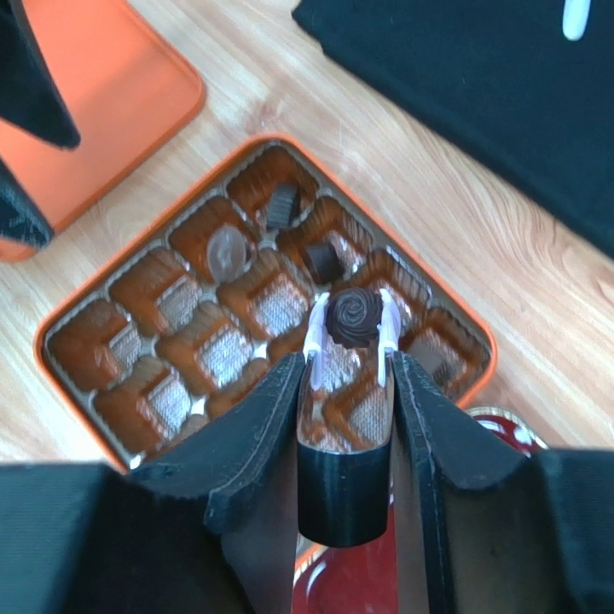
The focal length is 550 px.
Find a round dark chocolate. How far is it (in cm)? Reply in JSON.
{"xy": [354, 315], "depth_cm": 13.5}
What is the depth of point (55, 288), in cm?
35.7
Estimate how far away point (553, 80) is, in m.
0.353
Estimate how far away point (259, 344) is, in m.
0.308
